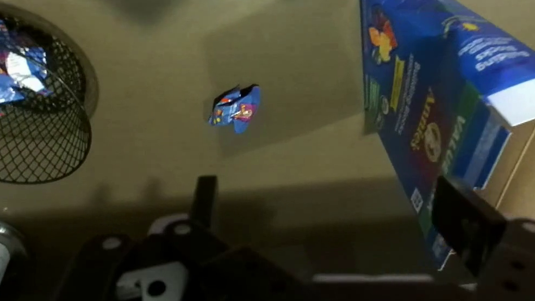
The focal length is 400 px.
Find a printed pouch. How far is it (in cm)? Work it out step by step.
Location: (234, 110)
Opposite edges: (215, 98), (256, 112)
Size in the image = √((256 - 215)² + (112 - 98)²) = 43 px
Real size ≈ 5.6 cm
Depth = focal length · real size / size in the image = 400 · 5.6 / 43 = 52.1 cm
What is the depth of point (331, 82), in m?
0.510
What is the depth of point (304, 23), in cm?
45.3
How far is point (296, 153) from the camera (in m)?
0.589
